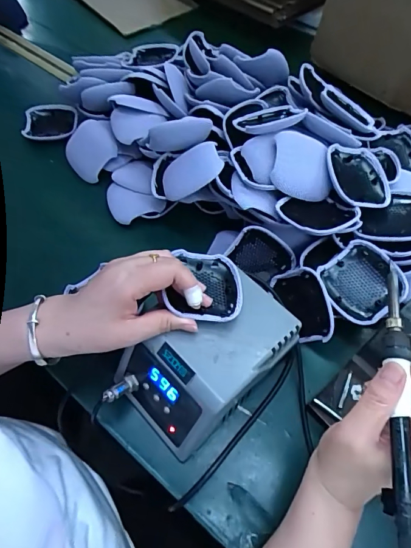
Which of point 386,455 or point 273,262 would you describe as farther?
point 273,262

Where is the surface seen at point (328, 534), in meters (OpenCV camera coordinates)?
(0.092, 0.196, 0.290)

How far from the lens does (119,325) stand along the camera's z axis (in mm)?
326

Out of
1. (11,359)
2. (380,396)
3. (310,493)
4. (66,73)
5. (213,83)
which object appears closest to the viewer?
(380,396)

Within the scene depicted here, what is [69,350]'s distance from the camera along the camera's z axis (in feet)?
1.113

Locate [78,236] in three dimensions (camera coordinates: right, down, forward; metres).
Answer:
(-0.169, -0.050, 0.514)

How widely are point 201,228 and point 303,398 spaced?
0.805ft

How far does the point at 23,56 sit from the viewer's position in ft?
2.387

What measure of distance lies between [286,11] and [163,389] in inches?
29.00

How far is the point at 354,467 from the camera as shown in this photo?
278 mm

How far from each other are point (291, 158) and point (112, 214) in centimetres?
24.5

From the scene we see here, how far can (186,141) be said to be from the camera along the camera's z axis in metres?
0.495

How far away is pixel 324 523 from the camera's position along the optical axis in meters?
0.293

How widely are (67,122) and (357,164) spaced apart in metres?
0.438

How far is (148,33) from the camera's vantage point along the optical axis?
0.789 meters

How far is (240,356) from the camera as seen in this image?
34.8 cm

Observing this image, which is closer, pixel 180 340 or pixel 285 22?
pixel 180 340

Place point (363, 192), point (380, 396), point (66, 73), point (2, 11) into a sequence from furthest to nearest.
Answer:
point (2, 11), point (66, 73), point (363, 192), point (380, 396)

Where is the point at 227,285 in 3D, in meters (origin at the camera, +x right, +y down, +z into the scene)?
(0.022, 0.012, 0.385)

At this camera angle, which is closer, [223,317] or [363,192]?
[223,317]

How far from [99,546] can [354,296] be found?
37.3 centimetres

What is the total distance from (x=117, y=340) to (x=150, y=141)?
0.279 m

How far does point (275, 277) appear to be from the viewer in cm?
44.2
